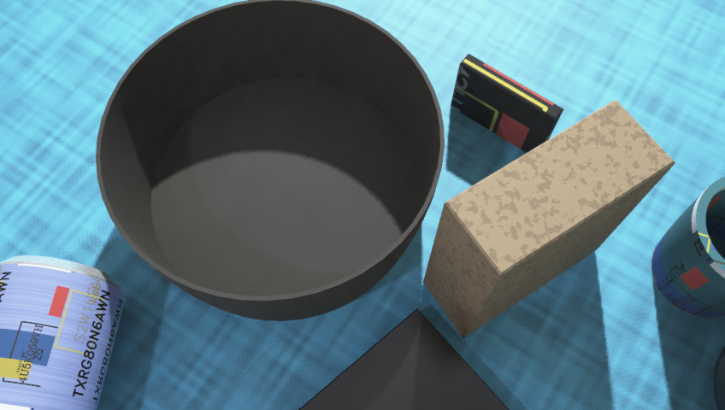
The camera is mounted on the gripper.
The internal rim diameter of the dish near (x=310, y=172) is 5.6 inches.
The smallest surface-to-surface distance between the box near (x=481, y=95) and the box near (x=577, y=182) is 0.9 inches.
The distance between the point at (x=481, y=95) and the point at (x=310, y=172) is 3.6 inches.
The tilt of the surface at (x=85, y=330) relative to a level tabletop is 58°.
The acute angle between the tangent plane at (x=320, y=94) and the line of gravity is 90°.
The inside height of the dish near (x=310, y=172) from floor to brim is 2.1 inches.
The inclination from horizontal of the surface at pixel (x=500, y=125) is 90°.
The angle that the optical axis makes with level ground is 66°.
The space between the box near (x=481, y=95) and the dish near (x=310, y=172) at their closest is 1.0 inches.
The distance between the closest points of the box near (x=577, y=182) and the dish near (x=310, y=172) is 0.4 inches.
